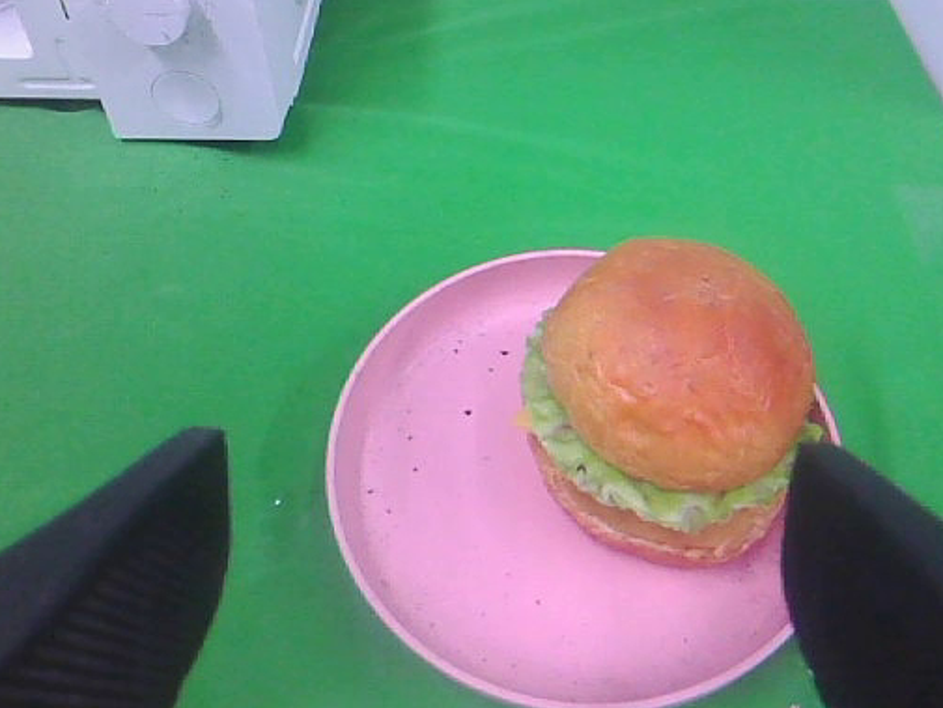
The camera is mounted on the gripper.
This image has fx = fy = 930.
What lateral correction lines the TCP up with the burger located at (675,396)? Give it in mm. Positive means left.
-52
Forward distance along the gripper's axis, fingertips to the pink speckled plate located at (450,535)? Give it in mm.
217
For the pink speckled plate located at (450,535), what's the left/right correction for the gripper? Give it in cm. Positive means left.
+2.7
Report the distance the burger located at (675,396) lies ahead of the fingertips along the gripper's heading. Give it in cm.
18.3
